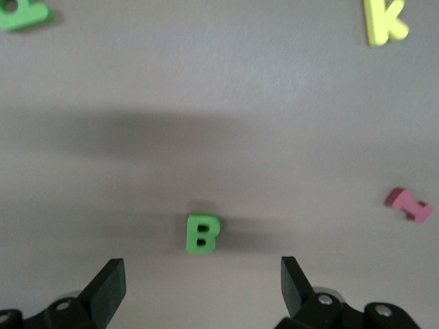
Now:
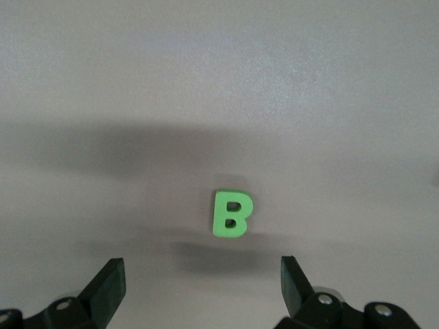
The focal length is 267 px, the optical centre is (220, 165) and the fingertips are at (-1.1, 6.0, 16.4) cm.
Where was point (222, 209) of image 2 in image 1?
[193, 231]
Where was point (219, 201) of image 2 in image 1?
[190, 224]
